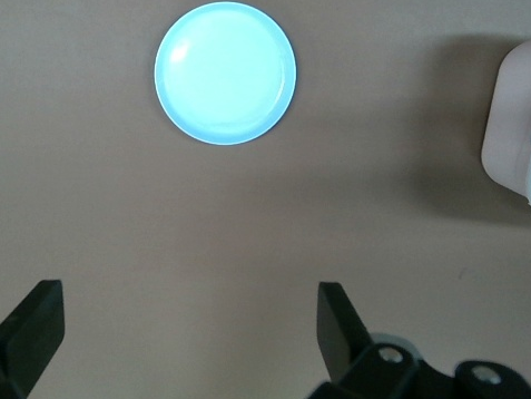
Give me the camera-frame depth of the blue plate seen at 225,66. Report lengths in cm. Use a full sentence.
Along the camera's viewing axis, the blue plate seen at 225,66 is 57.7 cm out.
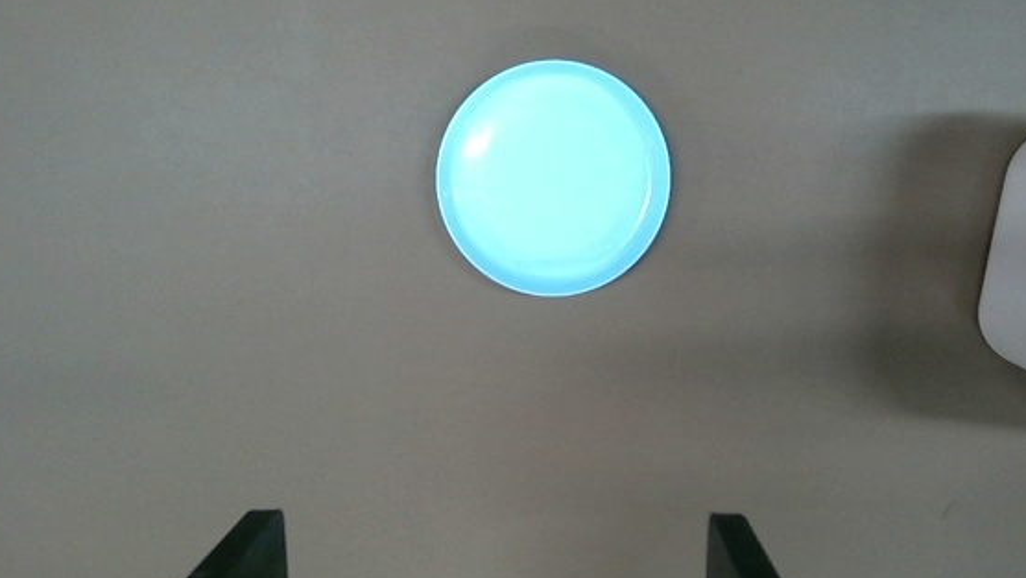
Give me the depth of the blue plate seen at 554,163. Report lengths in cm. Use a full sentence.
Along the camera's viewing axis, the blue plate seen at 554,163 is 57.8 cm out.
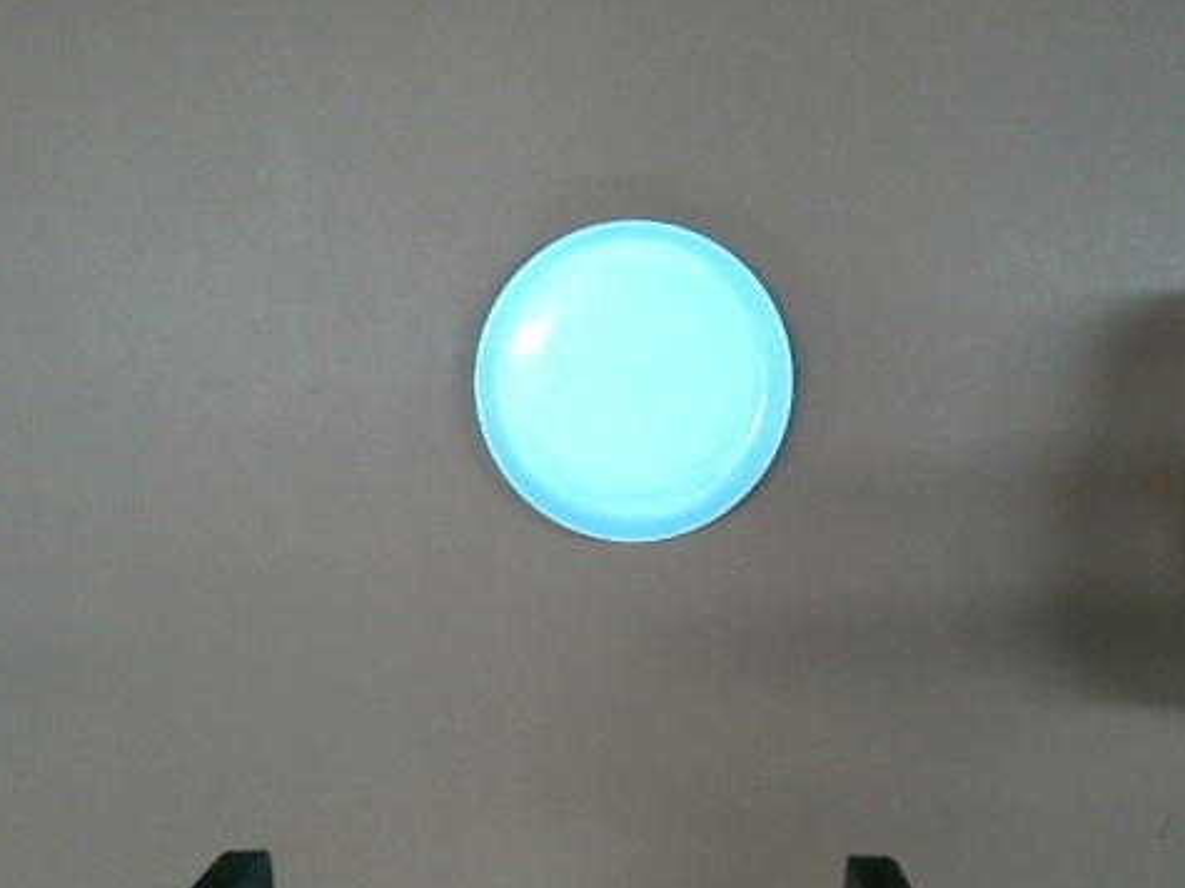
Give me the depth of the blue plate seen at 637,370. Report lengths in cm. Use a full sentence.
Along the camera's viewing axis, the blue plate seen at 637,370 is 57.7 cm out.
